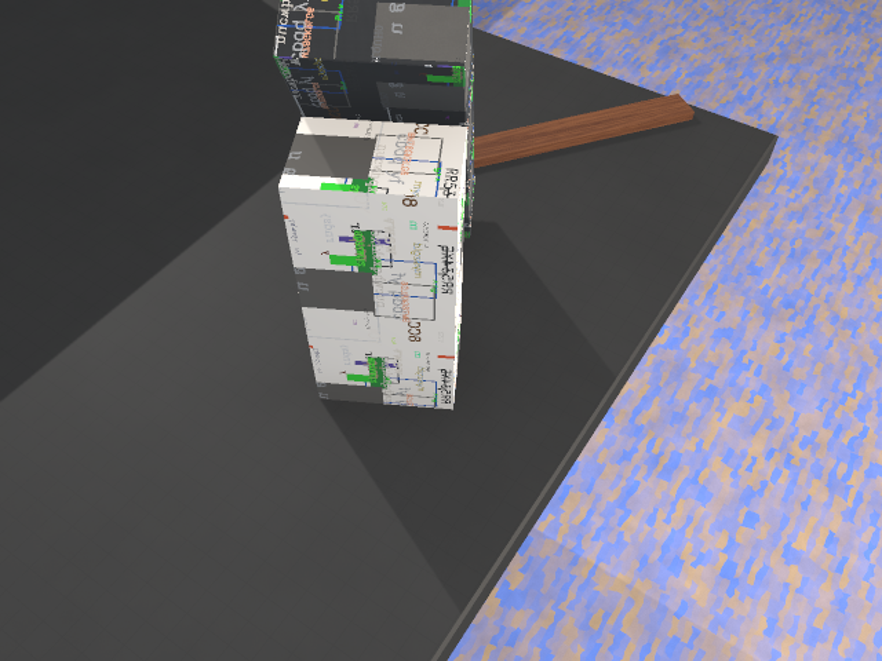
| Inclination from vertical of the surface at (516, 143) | 88° |
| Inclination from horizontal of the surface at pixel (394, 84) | 60° |
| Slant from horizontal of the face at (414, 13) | 30° |
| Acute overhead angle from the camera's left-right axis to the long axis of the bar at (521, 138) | 19° |
